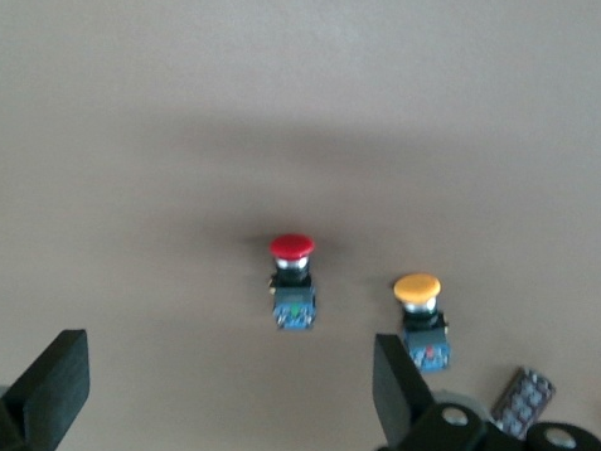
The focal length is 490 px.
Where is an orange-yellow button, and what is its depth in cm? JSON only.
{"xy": [416, 291], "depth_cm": 41.3}
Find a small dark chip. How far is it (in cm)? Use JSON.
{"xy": [522, 402], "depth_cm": 42.8}
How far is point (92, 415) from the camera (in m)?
0.491
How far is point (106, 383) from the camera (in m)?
0.483
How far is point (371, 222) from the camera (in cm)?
43.0
